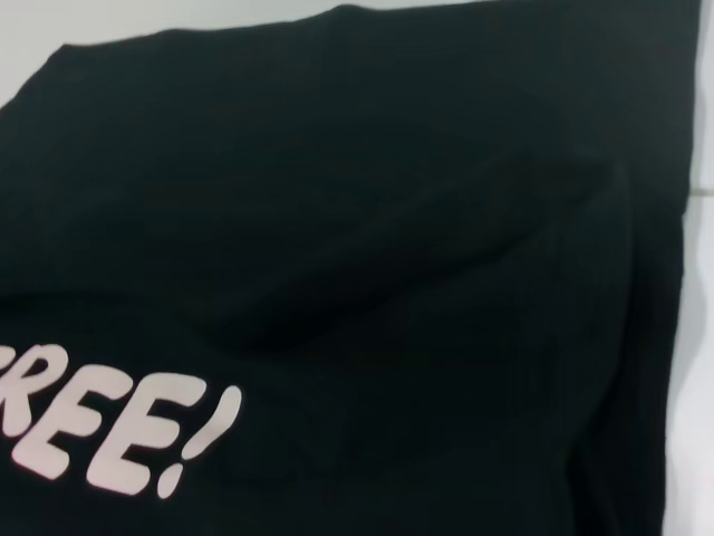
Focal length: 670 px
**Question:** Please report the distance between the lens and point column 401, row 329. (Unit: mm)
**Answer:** 298 millimeters

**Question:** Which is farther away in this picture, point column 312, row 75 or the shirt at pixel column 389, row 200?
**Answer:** point column 312, row 75

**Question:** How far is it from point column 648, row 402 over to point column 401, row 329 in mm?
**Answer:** 103 millimeters

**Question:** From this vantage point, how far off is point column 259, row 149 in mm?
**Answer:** 430 millimeters

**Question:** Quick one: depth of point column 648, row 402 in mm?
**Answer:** 249 millimeters

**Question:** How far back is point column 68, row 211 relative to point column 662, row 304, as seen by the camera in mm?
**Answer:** 158 millimeters

